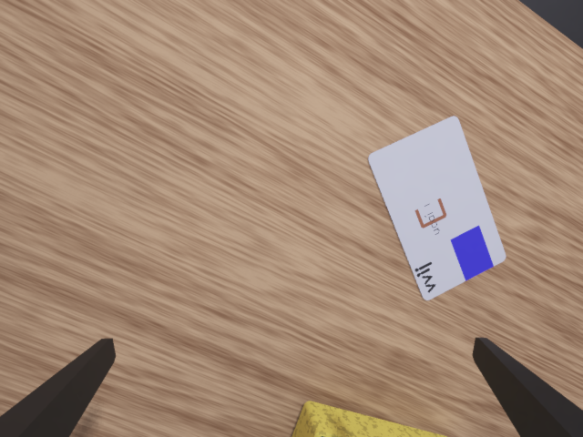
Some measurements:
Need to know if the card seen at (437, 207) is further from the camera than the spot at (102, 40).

yes

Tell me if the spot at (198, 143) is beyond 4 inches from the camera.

yes

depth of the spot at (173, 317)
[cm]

17.2 centimeters

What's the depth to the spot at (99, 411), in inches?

6.7 inches

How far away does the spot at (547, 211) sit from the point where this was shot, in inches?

7.9 inches

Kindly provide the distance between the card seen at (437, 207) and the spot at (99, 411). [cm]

19.7 centimeters

